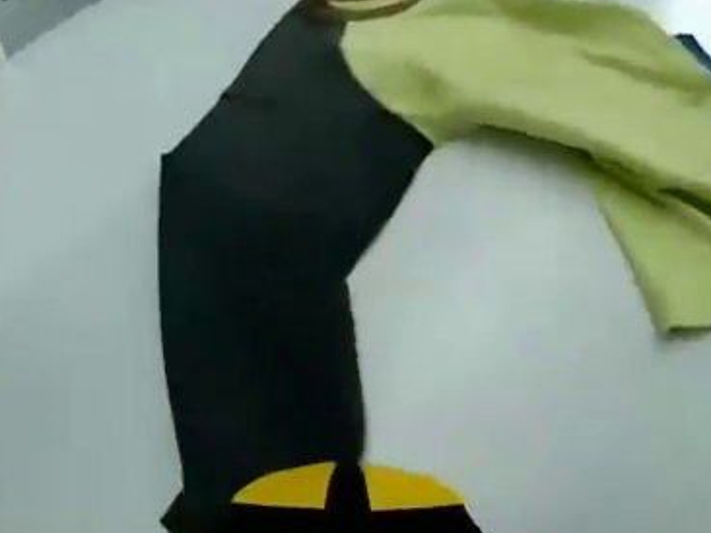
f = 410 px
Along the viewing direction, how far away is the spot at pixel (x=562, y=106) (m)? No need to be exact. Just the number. 0.18
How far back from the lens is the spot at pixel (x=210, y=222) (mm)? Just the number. 187
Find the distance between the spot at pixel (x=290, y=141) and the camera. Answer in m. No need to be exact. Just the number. 0.22
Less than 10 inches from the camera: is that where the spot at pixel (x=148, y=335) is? Yes.
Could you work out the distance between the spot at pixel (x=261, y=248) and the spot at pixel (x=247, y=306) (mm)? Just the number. 29
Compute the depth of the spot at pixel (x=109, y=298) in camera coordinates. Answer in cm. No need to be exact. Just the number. 17
